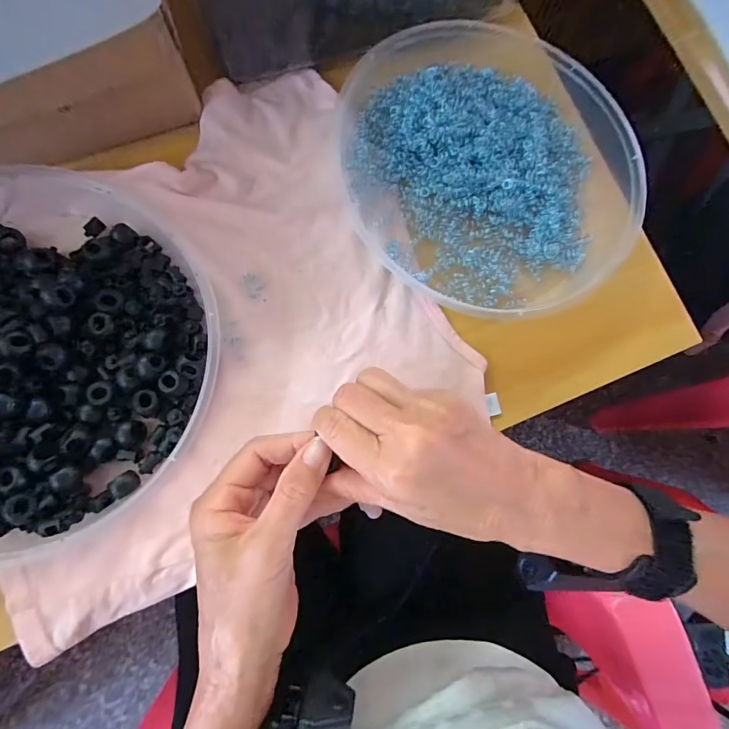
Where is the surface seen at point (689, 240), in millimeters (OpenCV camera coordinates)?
(416, -159, 522)

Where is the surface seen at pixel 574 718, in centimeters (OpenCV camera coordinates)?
(12.9, 21.8, 25.1)

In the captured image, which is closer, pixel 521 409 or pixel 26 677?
pixel 521 409

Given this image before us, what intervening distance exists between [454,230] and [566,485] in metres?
0.20

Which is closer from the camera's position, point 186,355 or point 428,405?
point 428,405

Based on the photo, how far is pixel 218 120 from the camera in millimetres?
309

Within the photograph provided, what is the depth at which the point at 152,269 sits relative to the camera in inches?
11.06

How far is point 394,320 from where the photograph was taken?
302mm

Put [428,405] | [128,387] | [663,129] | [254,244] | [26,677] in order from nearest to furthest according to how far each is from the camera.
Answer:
[428,405] → [128,387] → [254,244] → [663,129] → [26,677]

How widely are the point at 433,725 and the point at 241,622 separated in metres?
0.15

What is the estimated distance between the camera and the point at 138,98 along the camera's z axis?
27.8 centimetres

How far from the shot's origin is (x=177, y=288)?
28.1 centimetres

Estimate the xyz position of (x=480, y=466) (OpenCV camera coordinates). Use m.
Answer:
(0.059, 0.052, 0.206)

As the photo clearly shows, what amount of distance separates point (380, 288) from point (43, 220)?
0.792ft

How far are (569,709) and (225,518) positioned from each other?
0.25m

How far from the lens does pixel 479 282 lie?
12.05 inches

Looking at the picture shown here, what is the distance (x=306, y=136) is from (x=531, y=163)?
0.18 meters

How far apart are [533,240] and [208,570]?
31.1 cm

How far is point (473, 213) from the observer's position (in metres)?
0.31

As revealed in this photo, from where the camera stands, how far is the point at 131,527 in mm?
259

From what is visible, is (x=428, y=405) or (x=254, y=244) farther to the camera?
(x=254, y=244)

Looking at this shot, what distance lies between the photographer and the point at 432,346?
0.987ft

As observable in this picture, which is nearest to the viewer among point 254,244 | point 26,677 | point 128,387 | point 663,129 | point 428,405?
point 428,405
